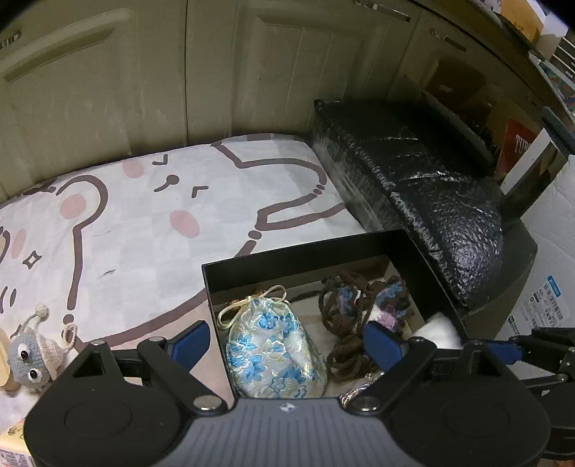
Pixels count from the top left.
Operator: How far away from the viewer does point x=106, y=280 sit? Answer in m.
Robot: 0.223 m
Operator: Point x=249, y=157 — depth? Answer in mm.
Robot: 356 mm
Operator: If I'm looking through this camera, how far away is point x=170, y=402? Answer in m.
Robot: 0.056 m
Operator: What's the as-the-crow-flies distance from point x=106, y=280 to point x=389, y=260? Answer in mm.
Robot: 294 mm
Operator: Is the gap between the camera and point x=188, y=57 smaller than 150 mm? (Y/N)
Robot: N
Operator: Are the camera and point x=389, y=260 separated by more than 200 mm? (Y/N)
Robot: Y
